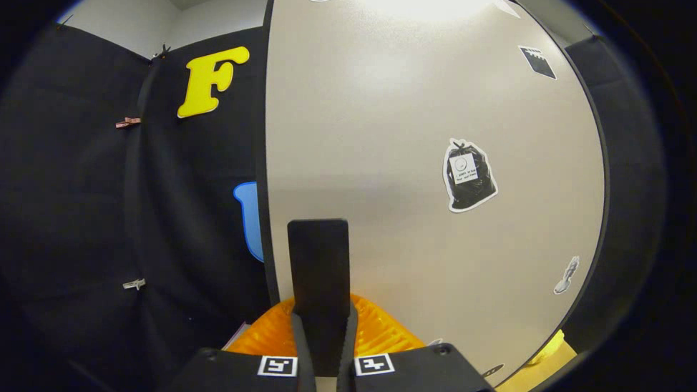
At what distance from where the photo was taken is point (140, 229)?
0.537 metres

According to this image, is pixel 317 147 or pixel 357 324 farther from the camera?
pixel 317 147

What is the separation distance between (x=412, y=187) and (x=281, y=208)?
0.286 ft

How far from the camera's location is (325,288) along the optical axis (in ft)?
0.377

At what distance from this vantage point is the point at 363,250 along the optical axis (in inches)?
5.82

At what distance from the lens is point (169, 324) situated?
56.9cm

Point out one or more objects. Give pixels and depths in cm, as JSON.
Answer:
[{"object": "cabinet door", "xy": [421, 143], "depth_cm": 15.0}]

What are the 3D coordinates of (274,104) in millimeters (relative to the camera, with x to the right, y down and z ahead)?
(-50, -72, 142)

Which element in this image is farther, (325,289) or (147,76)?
(147,76)

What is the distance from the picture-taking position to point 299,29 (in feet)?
0.473

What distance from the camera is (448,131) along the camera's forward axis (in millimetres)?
151

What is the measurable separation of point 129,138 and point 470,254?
3.167 feet

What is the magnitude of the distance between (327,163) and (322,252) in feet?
0.209

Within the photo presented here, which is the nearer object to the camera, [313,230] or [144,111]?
[313,230]

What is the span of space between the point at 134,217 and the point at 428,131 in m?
0.874

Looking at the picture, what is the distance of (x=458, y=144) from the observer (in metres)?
0.152

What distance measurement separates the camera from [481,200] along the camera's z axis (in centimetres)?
15.4

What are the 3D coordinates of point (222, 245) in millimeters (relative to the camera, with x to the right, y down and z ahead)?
(-391, 178, 630)
